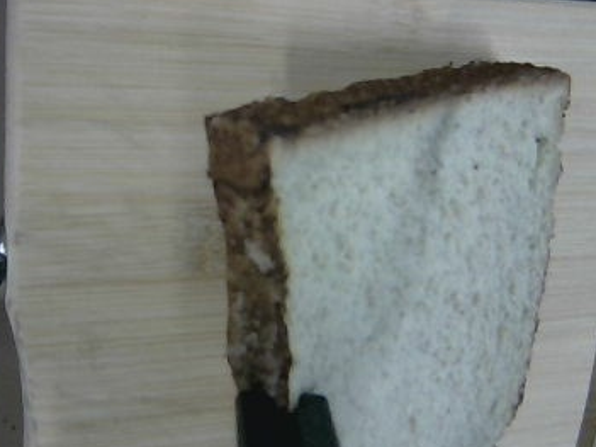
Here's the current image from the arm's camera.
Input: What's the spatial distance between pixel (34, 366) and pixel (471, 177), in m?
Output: Around 0.111 m.
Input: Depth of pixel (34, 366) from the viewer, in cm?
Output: Around 18.8 cm.
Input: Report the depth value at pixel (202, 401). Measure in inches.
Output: Around 8.2 in.
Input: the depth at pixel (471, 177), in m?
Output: Around 0.177 m.
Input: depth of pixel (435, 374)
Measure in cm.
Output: Around 18.6 cm.
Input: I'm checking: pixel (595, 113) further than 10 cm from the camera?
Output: Yes.
